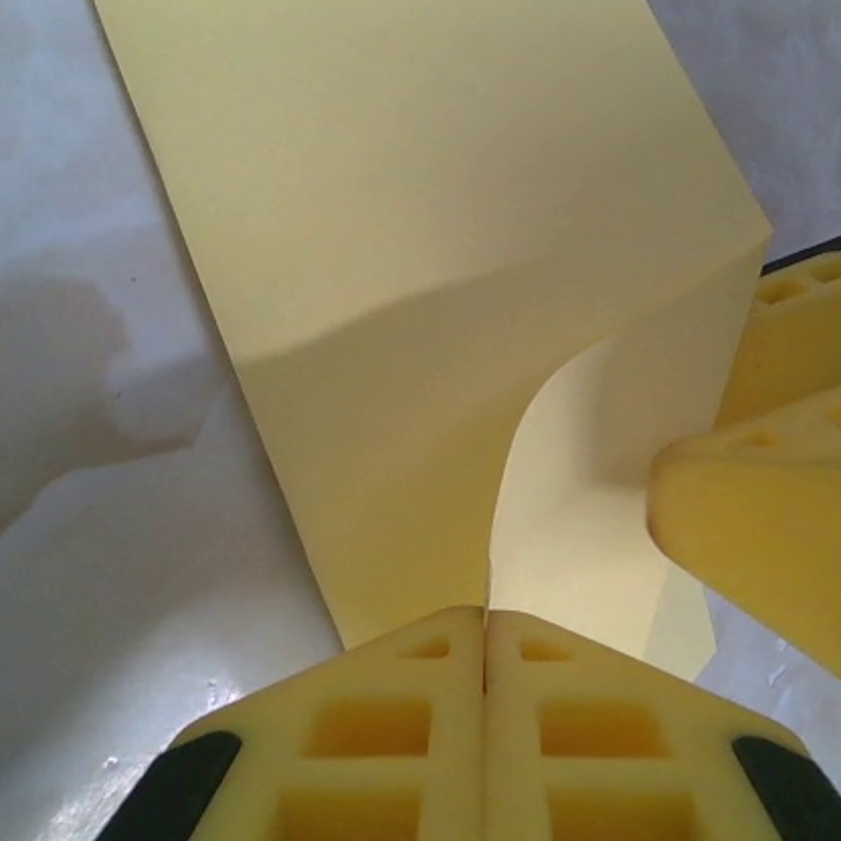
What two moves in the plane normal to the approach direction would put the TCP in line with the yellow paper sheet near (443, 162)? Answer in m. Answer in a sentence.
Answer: To center the yellow paper sheet on the tool axis, the gripper moves 0.007 m left and 0.042 m up.
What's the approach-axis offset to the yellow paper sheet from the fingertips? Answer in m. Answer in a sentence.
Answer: Measured along the approach axis, the fingertips are short of the yellow paper sheet by 0.070 m.
